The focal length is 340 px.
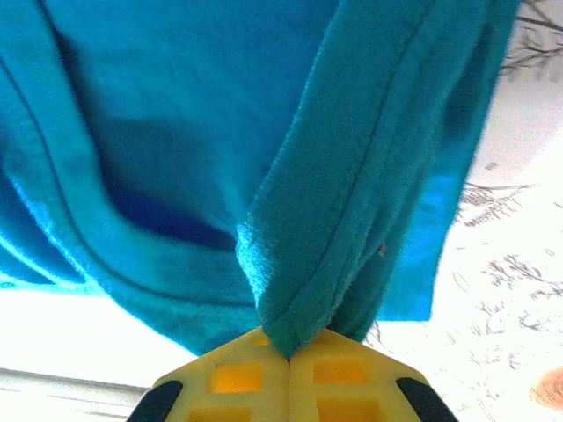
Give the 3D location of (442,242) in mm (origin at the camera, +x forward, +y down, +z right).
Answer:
(124, 11, 57)

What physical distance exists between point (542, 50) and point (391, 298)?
94 millimetres

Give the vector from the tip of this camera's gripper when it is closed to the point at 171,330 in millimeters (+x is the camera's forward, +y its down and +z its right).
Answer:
(33, 9, -43)

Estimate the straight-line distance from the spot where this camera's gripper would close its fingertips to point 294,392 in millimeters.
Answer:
34

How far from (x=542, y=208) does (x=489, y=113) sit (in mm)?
42

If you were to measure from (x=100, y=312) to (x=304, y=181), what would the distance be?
15.3 cm

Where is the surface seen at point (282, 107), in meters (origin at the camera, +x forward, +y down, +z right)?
(0.100, -0.030, 0.000)

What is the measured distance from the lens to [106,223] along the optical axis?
0.369 feet

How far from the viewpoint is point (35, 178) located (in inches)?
4.20

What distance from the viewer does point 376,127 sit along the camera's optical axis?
0.08m

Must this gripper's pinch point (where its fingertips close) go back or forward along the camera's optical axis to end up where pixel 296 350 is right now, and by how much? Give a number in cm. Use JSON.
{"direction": "back", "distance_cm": 1.9}

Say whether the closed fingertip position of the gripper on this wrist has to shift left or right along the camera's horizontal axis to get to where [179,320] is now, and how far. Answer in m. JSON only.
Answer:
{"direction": "left", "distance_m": 0.039}

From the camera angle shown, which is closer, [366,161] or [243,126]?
[366,161]

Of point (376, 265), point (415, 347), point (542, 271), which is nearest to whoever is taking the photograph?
point (376, 265)

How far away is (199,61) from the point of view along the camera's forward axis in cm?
9.7

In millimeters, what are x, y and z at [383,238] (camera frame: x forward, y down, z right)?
(96, 8, 28)

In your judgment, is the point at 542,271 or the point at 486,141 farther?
the point at 542,271

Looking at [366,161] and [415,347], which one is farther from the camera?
[415,347]

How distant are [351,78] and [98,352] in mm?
201

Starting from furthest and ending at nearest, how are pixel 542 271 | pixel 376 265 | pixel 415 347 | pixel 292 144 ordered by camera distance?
1. pixel 415 347
2. pixel 542 271
3. pixel 376 265
4. pixel 292 144

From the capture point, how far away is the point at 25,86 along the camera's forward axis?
0.10m

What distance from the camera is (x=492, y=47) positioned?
0.09 m

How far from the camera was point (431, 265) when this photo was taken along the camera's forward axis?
0.13 m

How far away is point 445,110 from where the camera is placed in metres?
0.10

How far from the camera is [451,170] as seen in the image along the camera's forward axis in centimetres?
10.7

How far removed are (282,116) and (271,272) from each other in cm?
4.9

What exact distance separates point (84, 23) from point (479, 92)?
0.11 m
